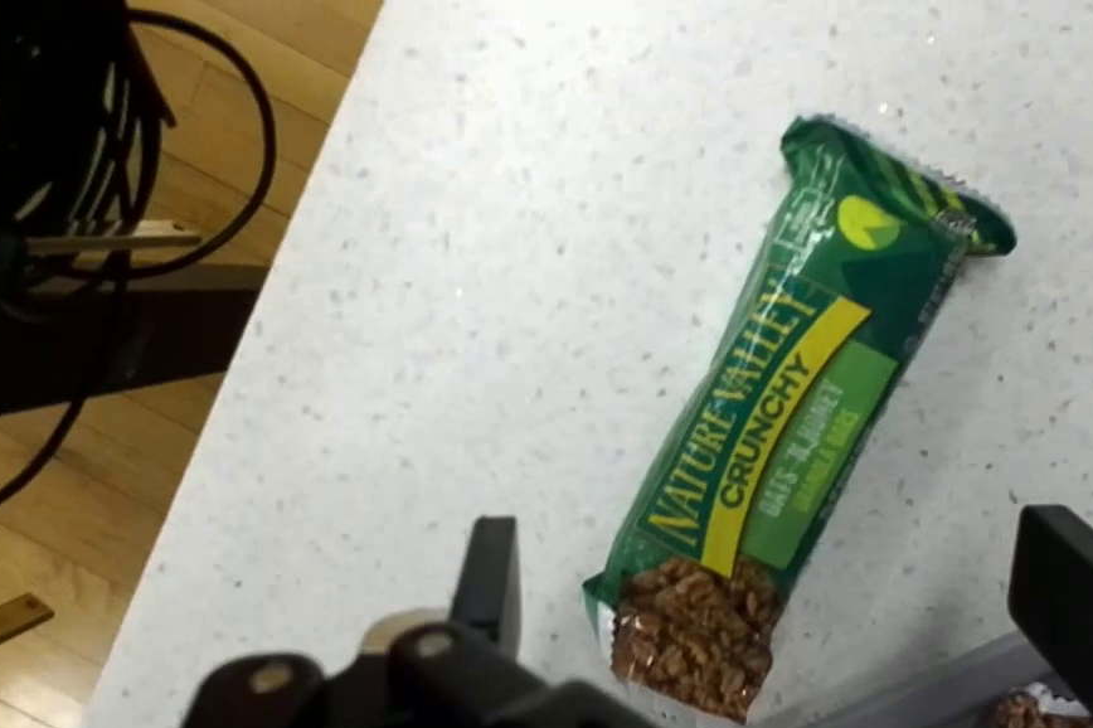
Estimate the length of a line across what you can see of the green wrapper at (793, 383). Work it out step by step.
True span ≈ 13.2 cm
Opposite edges: (632, 682), (911, 167)
Apparent span = √((911 − 632)² + (682 − 167)²) = 586 px
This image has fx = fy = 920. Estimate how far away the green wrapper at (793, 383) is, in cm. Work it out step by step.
Distance from the camera = focal length × true span ÷ apparent span = 920 × 13.2 ÷ 586 = 20.7 cm
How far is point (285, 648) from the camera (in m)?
0.248
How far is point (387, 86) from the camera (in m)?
0.220
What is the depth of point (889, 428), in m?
0.224
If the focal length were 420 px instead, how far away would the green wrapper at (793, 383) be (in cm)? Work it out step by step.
Distance from the camera = focal length × true span ÷ apparent span = 420 × 13.2 ÷ 586 = 9.5 cm
